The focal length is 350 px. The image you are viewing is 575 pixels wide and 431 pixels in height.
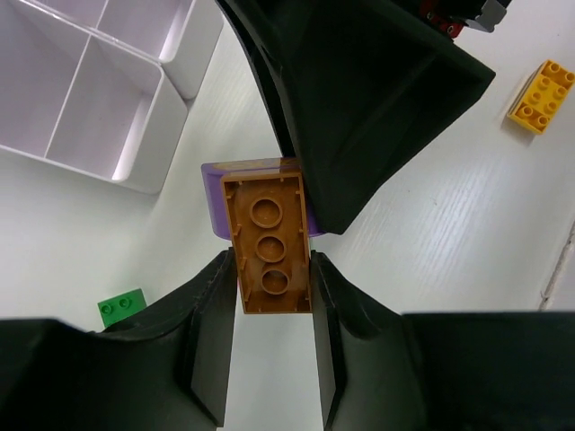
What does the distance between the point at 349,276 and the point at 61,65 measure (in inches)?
11.87

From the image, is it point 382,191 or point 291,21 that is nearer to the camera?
point 291,21

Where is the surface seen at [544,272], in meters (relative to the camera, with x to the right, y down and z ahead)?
(0.230, 0.051, 0.315)

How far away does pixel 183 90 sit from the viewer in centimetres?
30.8

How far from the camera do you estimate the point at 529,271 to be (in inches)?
12.42

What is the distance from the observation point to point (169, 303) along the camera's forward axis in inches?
3.54

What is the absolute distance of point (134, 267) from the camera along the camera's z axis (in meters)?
0.317

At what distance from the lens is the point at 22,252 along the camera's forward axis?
1.045 ft

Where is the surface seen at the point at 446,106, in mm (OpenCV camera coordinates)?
(50, -35, 112)

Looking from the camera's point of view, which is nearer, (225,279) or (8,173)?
(225,279)

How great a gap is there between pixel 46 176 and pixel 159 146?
0.126m

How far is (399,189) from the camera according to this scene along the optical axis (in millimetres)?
322

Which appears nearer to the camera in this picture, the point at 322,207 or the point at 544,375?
the point at 544,375

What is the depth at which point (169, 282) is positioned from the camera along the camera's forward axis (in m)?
0.316

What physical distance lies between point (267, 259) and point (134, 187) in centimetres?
17.9

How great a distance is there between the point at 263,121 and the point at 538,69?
0.256m

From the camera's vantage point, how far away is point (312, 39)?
0.095 m
